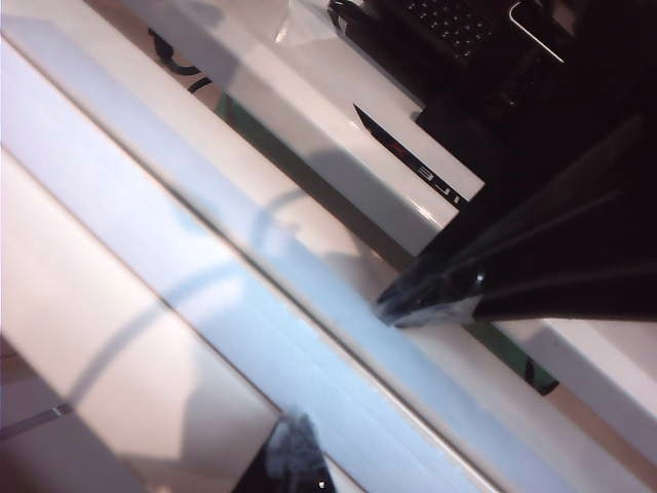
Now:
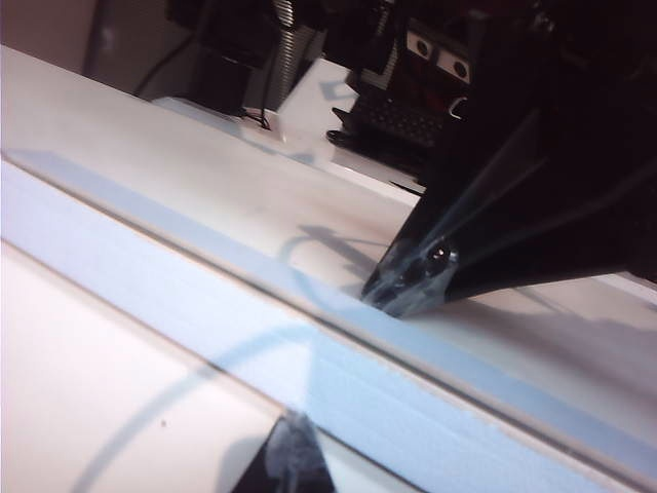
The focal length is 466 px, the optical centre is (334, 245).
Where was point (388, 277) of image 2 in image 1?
moved
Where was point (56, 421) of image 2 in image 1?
out of view
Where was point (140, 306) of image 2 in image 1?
out of view
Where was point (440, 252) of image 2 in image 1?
moved
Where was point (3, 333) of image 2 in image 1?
out of view
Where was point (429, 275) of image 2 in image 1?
moved
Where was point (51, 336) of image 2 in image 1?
out of view
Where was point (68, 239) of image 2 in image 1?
out of view
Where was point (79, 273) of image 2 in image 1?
out of view
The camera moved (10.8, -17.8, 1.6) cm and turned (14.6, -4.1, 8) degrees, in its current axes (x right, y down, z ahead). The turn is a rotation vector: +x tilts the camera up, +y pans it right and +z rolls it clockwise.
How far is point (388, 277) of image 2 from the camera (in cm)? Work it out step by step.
Match in image 1: it moved, so can't triangulate
Estimated depth ~ 11.0 cm
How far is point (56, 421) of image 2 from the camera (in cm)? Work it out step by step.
Match in image 1: out of view, so can't triangulate
Estimated depth ~ 10.5 cm
